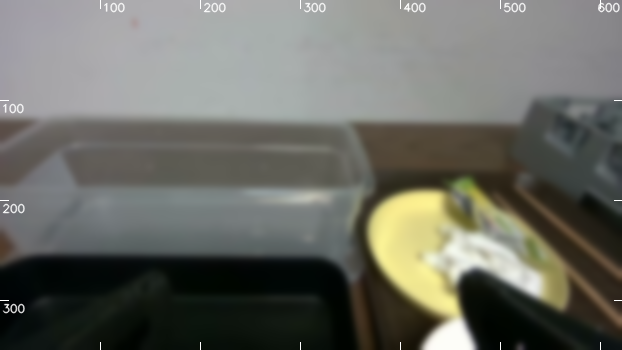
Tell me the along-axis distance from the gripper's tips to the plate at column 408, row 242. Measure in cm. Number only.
20.0

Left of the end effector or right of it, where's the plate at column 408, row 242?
right

